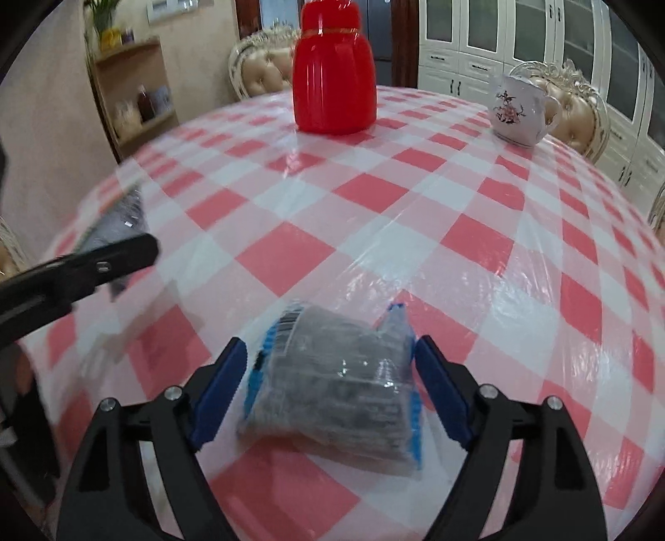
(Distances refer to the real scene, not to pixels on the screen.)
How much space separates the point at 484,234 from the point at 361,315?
134 mm

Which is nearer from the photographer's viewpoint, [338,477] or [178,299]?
[338,477]

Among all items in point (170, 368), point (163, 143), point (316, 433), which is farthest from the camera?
point (163, 143)

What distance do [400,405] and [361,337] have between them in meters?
0.03

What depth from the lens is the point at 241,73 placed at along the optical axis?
2.930ft

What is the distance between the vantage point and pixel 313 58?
26.8 centimetres

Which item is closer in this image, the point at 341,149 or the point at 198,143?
the point at 341,149

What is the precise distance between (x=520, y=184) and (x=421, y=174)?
146 mm

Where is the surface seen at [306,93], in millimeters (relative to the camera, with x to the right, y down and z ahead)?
(-39, -271, 315)

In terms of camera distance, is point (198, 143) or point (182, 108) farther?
point (182, 108)

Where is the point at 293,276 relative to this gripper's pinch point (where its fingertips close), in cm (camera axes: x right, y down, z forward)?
(-2.7, -3.5, 4.2)

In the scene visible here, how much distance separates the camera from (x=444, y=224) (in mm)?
199

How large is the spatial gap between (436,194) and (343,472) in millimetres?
238

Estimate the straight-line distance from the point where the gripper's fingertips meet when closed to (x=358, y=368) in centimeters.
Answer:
3.4

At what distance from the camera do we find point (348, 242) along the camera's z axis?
0.620 feet

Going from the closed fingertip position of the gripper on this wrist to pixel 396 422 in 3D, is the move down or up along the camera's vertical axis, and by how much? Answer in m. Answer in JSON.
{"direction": "down", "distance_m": 0.021}

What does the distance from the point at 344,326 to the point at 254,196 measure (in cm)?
18.6

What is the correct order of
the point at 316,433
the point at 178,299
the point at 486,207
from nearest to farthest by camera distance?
1. the point at 316,433
2. the point at 178,299
3. the point at 486,207

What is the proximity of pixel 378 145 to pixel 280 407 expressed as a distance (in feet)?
1.08

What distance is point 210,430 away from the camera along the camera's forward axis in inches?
2.70

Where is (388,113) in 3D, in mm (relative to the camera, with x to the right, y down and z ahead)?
(115, -323, 436)

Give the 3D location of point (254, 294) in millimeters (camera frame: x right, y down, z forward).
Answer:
(-51, 13, 163)

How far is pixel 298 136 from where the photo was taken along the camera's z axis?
13.83 inches

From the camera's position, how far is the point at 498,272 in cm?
16.2

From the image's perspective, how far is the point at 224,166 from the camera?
30.3cm

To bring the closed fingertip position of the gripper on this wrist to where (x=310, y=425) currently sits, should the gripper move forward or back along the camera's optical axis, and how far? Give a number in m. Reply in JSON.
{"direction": "back", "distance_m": 0.040}

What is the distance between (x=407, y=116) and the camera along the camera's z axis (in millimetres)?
426
